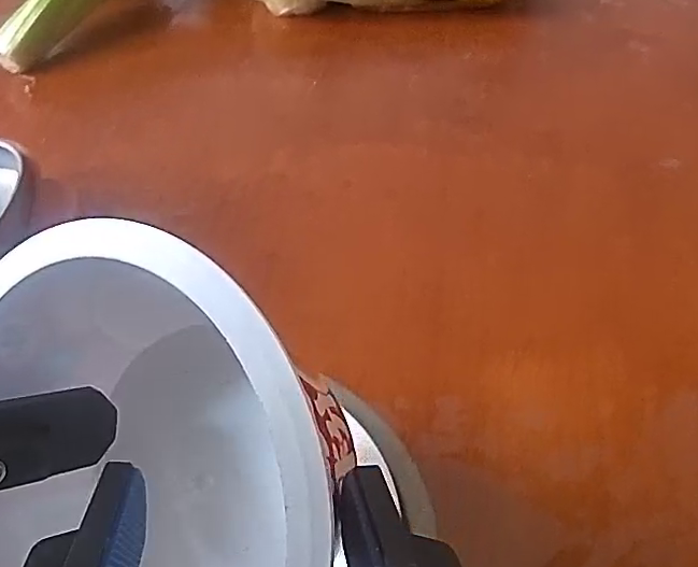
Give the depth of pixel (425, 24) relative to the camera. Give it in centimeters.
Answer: 47.1
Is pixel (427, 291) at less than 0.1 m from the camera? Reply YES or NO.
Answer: NO.
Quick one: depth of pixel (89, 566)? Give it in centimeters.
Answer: 8.3
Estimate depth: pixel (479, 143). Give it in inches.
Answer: 14.4
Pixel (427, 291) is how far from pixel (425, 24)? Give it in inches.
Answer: 10.4
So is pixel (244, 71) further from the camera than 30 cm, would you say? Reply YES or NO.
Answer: YES.
